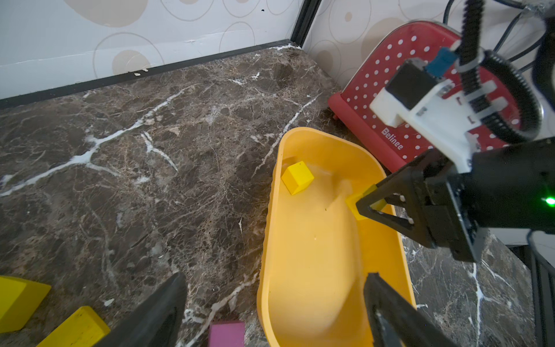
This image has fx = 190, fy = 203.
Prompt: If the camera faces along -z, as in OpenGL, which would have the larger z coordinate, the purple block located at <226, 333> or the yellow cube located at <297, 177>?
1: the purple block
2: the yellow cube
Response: 1

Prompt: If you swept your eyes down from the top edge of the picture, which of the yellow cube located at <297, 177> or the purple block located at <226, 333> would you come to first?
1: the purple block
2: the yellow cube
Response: 2

